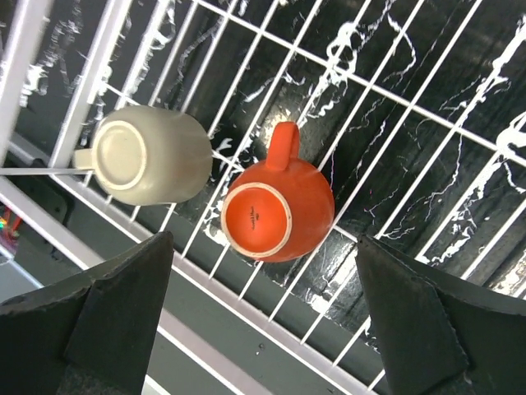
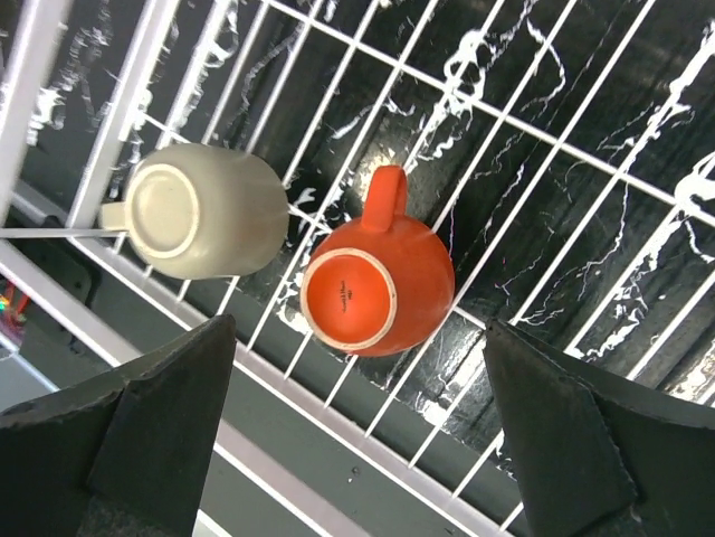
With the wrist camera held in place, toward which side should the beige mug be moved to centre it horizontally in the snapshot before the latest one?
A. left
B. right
B. right
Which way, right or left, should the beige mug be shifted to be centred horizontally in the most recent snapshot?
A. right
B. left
A. right
